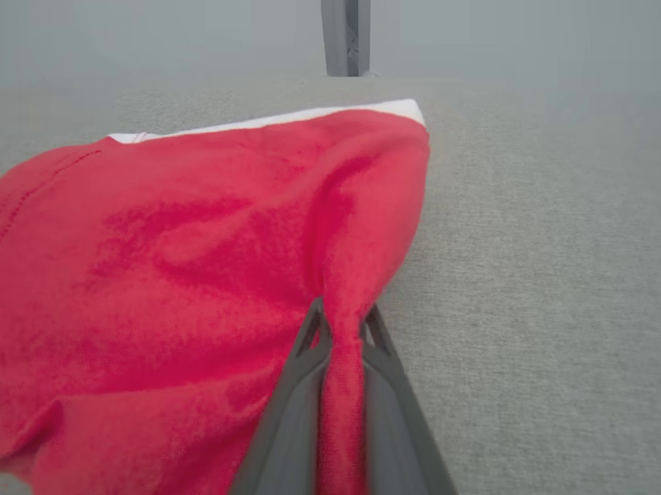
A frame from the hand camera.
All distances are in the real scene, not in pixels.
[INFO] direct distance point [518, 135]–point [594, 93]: 116 mm
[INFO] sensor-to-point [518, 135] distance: 233 mm
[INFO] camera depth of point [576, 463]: 102 mm
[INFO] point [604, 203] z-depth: 182 mm
